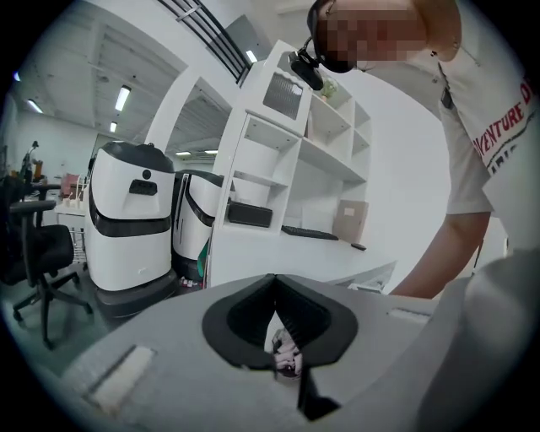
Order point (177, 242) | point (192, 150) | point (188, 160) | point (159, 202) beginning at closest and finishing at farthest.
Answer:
point (159, 202)
point (177, 242)
point (192, 150)
point (188, 160)

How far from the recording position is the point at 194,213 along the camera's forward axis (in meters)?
1.03

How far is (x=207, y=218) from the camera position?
1075mm

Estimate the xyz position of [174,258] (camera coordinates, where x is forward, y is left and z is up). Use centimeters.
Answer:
(104.9, 96.7, -44.6)

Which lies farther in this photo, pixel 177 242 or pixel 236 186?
pixel 236 186

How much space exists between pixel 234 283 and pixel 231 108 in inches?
100.90

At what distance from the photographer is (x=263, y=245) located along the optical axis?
411mm

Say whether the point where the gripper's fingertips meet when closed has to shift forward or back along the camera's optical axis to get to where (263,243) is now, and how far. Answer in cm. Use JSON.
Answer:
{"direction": "forward", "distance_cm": 32.7}

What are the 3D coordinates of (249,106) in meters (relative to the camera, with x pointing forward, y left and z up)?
(0.437, 0.093, 0.451)

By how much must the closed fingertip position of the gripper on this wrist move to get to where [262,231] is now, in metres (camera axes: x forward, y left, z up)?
(0.483, 0.048, -0.030)

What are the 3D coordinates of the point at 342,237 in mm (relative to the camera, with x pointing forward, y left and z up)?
(915, -554, -185)

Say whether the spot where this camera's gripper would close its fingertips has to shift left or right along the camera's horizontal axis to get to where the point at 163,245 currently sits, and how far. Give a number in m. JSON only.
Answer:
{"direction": "left", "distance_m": 0.749}

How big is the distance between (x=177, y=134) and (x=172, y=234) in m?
4.35

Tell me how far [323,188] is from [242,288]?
3.916 ft

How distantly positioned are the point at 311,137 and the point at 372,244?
0.83 metres

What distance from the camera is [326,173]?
3.638 ft

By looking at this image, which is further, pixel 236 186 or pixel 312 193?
pixel 236 186

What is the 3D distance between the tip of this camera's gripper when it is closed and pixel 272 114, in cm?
62.6

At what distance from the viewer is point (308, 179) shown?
1.07 meters

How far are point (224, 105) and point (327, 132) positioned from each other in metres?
1.89

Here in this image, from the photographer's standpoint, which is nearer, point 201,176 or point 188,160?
point 201,176

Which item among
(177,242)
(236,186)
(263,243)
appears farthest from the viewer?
(236,186)

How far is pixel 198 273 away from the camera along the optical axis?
1073 mm

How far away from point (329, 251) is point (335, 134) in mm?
884

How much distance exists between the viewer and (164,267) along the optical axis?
2.451ft

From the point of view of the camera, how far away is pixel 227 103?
5.312ft

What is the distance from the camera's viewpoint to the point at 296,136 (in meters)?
0.56
